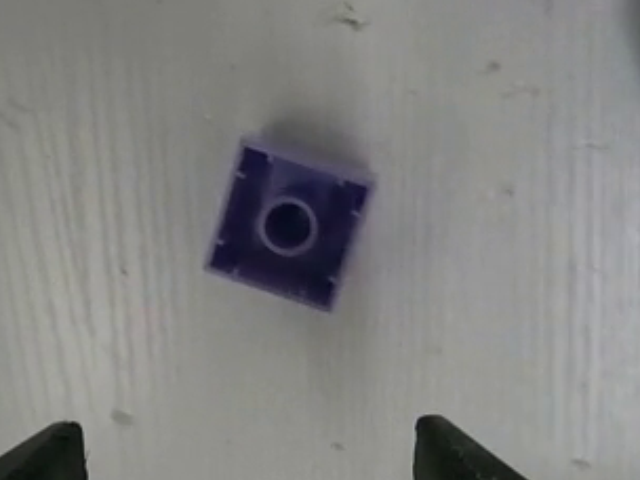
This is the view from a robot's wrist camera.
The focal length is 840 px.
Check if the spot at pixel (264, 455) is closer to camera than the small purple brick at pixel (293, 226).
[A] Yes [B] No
[B]
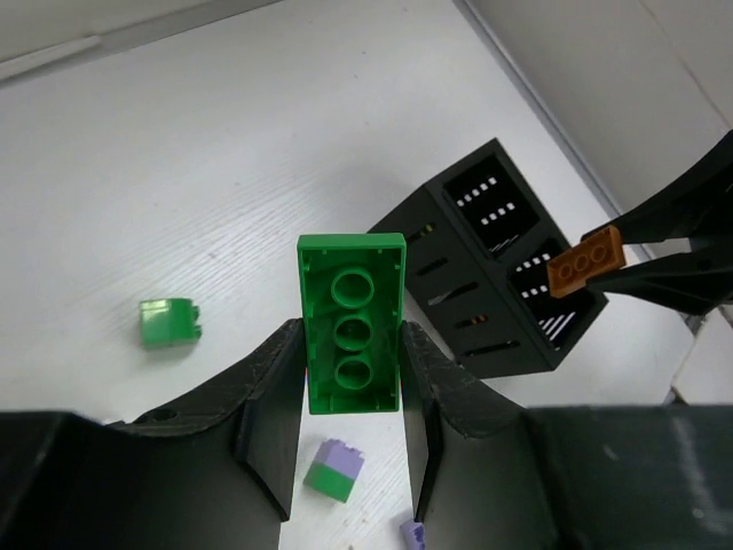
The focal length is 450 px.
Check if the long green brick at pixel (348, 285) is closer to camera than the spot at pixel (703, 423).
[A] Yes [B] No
[B]
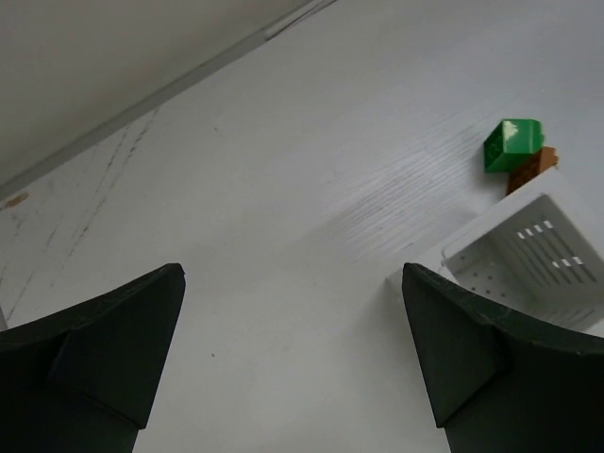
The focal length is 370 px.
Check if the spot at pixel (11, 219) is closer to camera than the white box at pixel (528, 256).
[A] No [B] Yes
[A]
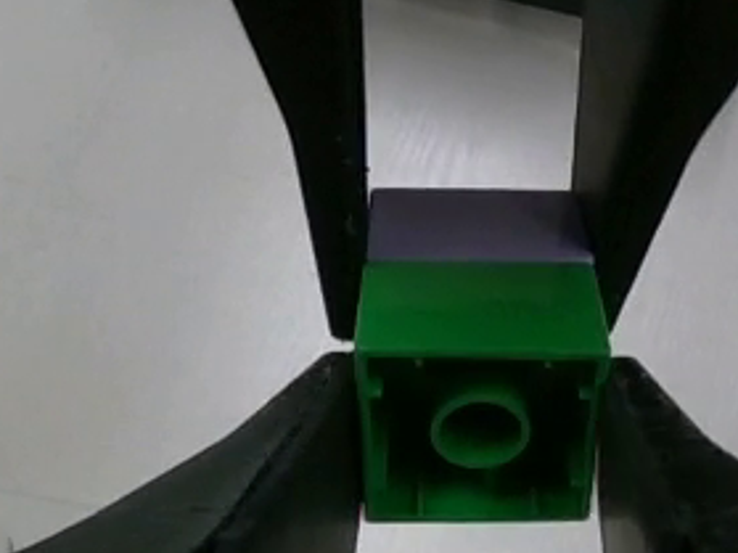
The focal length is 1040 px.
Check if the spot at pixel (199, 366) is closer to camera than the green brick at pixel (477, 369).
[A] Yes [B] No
[B]
